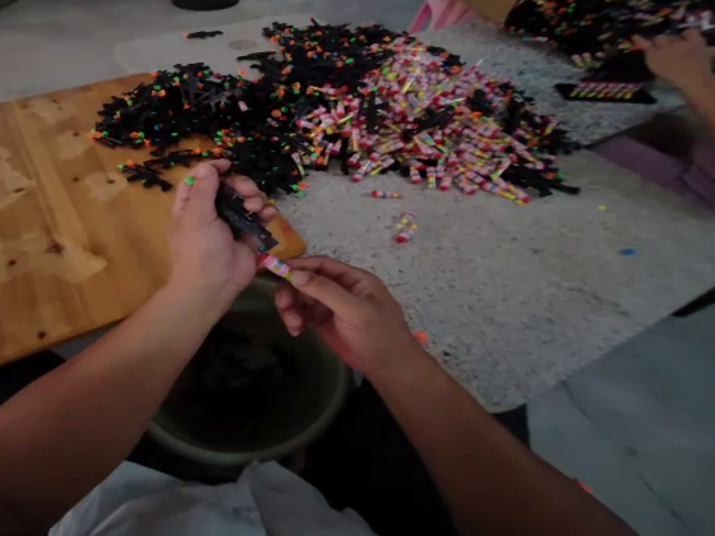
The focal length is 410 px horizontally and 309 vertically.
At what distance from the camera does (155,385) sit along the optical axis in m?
0.308

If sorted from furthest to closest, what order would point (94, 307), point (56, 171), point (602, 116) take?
1. point (602, 116)
2. point (56, 171)
3. point (94, 307)

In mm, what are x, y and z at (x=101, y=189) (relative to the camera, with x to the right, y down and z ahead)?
(-391, -151, 542)

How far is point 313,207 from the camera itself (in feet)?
2.097

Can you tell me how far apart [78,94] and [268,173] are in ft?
1.587

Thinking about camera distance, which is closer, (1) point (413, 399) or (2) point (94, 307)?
(1) point (413, 399)

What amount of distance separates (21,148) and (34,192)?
0.155 meters

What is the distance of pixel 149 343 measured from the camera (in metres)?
0.296

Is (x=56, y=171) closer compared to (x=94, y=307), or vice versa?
(x=94, y=307)

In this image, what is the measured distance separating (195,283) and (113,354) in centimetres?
8.9

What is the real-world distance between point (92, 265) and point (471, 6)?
153.6cm

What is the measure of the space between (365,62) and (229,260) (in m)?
0.627

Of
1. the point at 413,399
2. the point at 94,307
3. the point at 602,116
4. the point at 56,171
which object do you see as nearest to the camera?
the point at 413,399

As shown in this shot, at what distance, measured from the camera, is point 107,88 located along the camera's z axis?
0.654m

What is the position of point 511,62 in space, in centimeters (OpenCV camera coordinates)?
(37.3, -66.0, 101.6)

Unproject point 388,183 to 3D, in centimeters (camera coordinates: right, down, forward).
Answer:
(5.3, -18.8, 70.3)

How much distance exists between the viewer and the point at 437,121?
2.321 ft

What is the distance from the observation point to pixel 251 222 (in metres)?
0.341

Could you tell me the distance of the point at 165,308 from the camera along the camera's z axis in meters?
0.301

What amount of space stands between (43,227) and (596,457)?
1.229m

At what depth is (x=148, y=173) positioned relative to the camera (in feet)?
1.881

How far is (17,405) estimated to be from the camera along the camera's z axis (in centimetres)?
26.2
